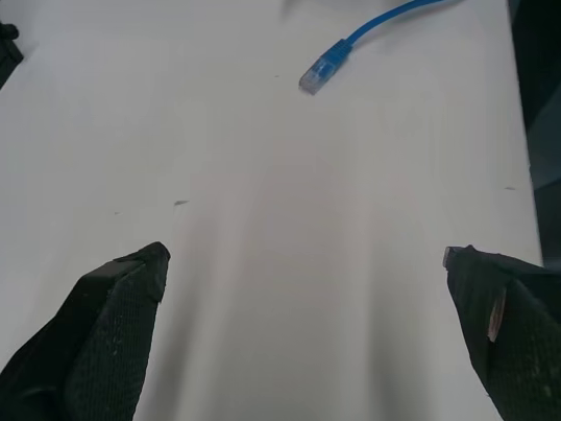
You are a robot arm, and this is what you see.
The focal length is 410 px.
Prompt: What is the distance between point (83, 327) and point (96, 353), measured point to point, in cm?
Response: 0.5cm.

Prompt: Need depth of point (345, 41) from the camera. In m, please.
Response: 0.261m.

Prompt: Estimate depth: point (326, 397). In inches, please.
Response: 6.2in.

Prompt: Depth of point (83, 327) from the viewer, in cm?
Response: 6.4cm.

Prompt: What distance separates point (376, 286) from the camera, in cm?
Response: 18.1cm.

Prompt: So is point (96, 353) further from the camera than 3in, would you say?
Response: Nope.

